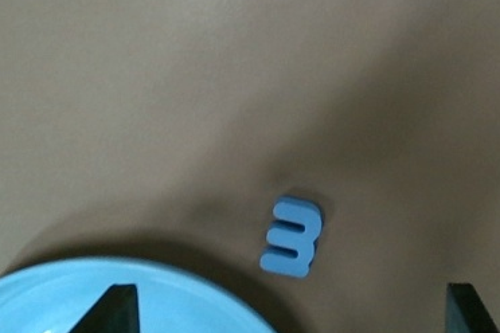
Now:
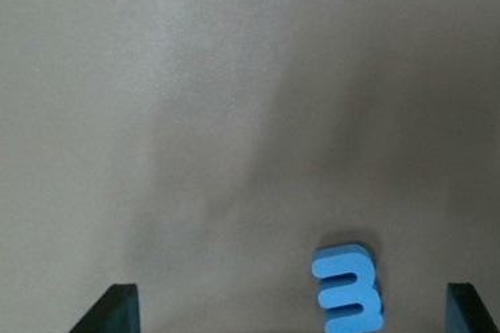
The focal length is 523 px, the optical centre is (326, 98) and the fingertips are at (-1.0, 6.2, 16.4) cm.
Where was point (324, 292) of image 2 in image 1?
[273, 230]
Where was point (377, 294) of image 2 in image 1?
[313, 249]
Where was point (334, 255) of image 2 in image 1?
[295, 205]
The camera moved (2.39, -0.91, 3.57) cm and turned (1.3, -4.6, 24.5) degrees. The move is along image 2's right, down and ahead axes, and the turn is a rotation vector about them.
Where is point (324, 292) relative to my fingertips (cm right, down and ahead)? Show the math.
In image 1: (273, 230)
Lens distortion: small
Without the rotation = (273, 230) rotated by (-1.3, 4.6, -24.5) degrees = (376, 244)
Shift in x = 376 - 324 = 52 px
Pixels from centre = 376 - 326 = 50 px
Depth = (focal length * move right - pixels from centre * move ahead) / shift = (523 * 2.39 - 50 * 3.57) / 52 = (1249.97 - 178.5) / 52 = 1071.47 / 52 = 20.6 cm
Right of the camera = (x - centre x) * depth / focal length = (324 - 326) * 20.6 / 523 = -0.1 cm
Down from the camera = (y - centre y) * depth / focal length = (292 - 98) * 20.6 / 523 = 7.6 cm
From the fingertips = (right, down, depth) - fingertips = (-0.1, 7.6, 20.6) - (-1.0, 6.2, 16.4) = (0.9, 1.4, 4.2) cm
Between the fingers? no
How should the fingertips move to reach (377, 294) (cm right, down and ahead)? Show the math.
In image 1: (313, 249)
Lens distortion: small
Without the rotation = (313, 249) rotated by (-1.3, 4.6, -24.5) degrees = (421, 245)
Shift in y = 245 - 294 = -49 px
Pixels from centre = 245 - 98 = 147 px
Depth = (focal length * move down - pixels from centre * move ahead) / shift = (523 * (-0.91) - 147 * 3.57) / (-49) = (-475.93 - 524.79) / (-49) = -1000.72 / (-49) = 20.4 cm
Right of the camera = (x - centre x) * depth / focal length = (377 - 326) * 20.4 / 523 = 2.0 cm
Down from the camera = (y - centre y) * depth / focal length = (294 - 98) * 20.4 / 523 = 7.6 cm
From the fingertips = (right, down, depth) - fingertips = (2.0, 7.6, 20.4) - (-1.0, 6.2, 16.4) = (3.0, 1.4, 4.0) cm
Between the fingers? no
